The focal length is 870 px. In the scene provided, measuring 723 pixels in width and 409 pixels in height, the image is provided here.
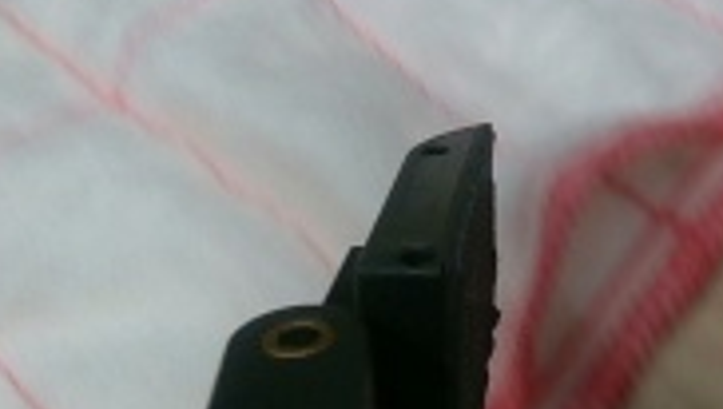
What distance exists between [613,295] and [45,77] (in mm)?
118

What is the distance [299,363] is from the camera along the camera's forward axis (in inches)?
2.68

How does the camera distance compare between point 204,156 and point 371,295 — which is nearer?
point 371,295

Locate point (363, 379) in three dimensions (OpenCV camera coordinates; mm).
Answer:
(0, 13, 65)

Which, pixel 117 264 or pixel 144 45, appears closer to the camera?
pixel 117 264

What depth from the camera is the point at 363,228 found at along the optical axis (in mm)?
150

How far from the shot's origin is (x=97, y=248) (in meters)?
0.16

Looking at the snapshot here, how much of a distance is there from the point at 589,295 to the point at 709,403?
2.5 centimetres

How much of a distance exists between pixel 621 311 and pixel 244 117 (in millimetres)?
78

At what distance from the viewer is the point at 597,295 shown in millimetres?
137

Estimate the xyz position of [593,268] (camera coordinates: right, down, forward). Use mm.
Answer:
(38, 11, 139)

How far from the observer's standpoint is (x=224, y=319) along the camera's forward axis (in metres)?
0.15

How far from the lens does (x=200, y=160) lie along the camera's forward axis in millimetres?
165

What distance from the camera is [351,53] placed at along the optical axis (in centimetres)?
17.2

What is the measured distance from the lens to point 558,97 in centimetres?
15.8

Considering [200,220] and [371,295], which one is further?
[200,220]

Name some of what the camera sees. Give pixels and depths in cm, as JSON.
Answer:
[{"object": "folded cloth", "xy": [299, 105], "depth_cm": 16.7}]

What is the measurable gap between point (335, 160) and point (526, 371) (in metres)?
0.05
